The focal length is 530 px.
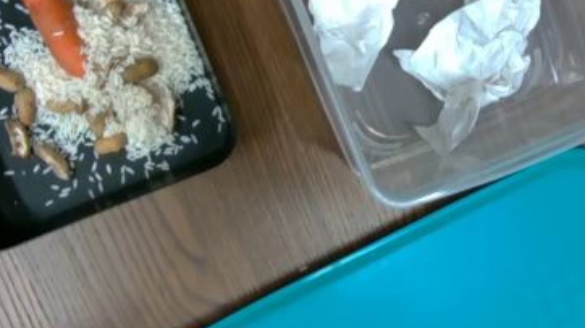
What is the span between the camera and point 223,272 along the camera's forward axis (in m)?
0.379

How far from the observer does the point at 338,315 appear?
0.383 m

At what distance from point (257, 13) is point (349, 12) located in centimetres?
7.5

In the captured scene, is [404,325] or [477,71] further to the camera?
[404,325]

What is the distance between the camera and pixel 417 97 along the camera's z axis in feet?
1.221

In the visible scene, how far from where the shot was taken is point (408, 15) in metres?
0.365

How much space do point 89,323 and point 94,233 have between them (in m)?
0.066

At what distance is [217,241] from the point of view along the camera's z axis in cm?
37.8

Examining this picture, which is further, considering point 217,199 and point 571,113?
point 217,199

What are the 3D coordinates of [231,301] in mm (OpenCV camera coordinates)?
(-44, 100, 381)

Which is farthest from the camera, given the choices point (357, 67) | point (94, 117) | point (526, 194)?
point (526, 194)

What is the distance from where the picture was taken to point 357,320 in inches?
15.11

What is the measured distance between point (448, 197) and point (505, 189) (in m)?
0.043

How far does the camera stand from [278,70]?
0.372m

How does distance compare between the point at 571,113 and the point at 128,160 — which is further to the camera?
the point at 128,160

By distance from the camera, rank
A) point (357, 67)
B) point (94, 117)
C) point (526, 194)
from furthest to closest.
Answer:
point (526, 194) > point (94, 117) > point (357, 67)

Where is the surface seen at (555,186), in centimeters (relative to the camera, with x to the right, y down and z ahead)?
(19.8, 1.7, 38.1)

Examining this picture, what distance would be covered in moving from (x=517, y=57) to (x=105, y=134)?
27.9cm

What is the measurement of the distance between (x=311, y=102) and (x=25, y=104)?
0.621 ft

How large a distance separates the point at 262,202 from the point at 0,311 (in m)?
0.199

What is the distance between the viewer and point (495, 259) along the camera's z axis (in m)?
0.384

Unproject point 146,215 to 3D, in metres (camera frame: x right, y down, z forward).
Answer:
(-0.102, 0.037, 0.375)

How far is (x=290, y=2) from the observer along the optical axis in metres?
0.317
